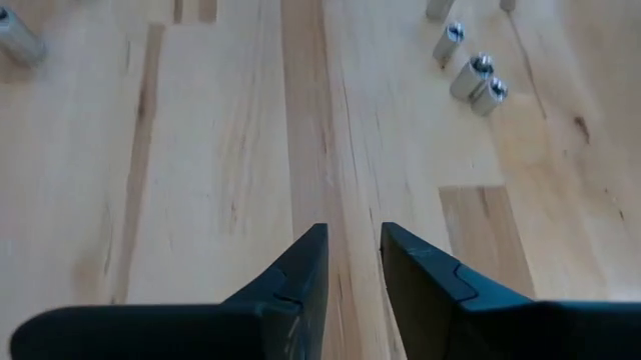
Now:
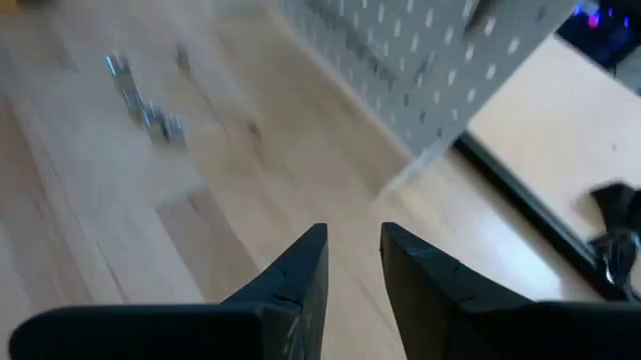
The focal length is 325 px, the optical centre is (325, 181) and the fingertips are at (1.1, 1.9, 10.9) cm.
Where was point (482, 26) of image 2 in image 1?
out of view
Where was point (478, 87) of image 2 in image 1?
out of view
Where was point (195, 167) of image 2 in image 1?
[497, 155]
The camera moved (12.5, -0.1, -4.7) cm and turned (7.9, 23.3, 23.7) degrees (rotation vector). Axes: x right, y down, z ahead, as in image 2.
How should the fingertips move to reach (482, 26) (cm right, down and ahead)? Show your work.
In image 1: out of view, so can't triangulate
Estimated depth ≈ 25.9 cm
Right of the camera ≈ 12.6 cm
Down from the camera ≈ -12.5 cm
Offset = (right, down, depth) − fingertips = (12.6, -12.5, 25.9) − (1.1, 1.9, 10.9) = (11.5, -14.4, 15.0) cm
Between the fingers? no
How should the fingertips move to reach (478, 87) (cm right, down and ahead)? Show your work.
In image 1: out of view, so can't triangulate
Estimated depth ≈ 28.2 cm
Right of the camera ≈ 13.4 cm
Down from the camera ≈ -8.3 cm
Offset = (right, down, depth) − fingertips = (13.4, -8.3, 28.2) − (1.1, 1.9, 10.9) = (12.3, -10.2, 17.3) cm
Between the fingers? no
